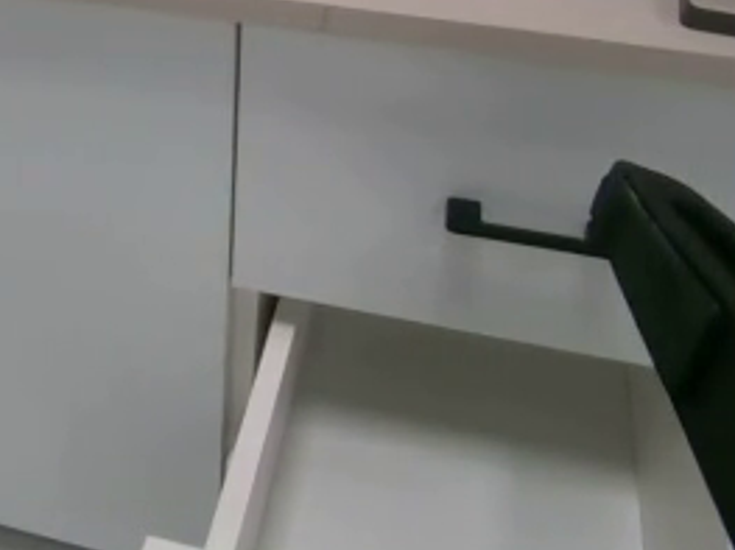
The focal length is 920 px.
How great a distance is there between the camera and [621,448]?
81.1cm

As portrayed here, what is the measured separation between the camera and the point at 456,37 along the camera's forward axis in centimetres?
48.6

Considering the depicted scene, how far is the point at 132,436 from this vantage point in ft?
2.511

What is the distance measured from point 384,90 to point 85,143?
7.72 inches

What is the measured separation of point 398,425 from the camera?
2.586 ft

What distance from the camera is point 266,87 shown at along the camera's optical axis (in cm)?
53.4

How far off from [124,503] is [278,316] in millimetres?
289

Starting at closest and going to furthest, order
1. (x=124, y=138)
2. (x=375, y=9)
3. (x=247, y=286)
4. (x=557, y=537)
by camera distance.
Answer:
(x=375, y=9)
(x=124, y=138)
(x=247, y=286)
(x=557, y=537)

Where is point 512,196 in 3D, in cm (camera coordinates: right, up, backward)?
(8.3, 4.6, -56.8)

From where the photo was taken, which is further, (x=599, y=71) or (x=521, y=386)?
(x=521, y=386)

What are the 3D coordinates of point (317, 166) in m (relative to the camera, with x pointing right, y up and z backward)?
(-0.032, 0.067, -0.567)

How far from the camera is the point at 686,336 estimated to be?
0.119 m

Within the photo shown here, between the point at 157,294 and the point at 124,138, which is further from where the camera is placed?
the point at 157,294

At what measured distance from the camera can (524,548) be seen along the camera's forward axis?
733 mm

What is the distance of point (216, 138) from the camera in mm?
559

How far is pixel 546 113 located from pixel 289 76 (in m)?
0.143

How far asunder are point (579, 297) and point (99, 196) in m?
0.318
